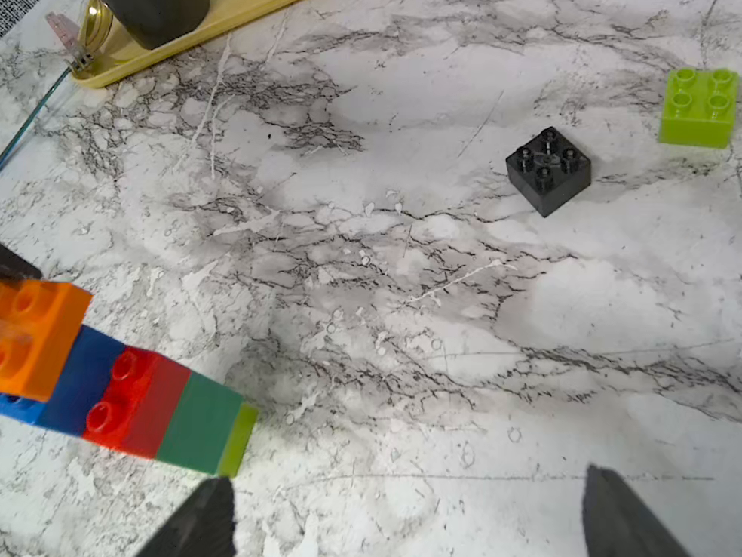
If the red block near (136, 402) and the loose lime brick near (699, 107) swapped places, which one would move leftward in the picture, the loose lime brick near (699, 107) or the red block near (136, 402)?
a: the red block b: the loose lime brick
b
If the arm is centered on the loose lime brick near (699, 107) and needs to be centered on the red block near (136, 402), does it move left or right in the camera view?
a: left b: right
a
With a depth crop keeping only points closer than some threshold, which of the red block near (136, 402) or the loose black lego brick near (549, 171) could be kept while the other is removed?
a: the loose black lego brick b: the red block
b
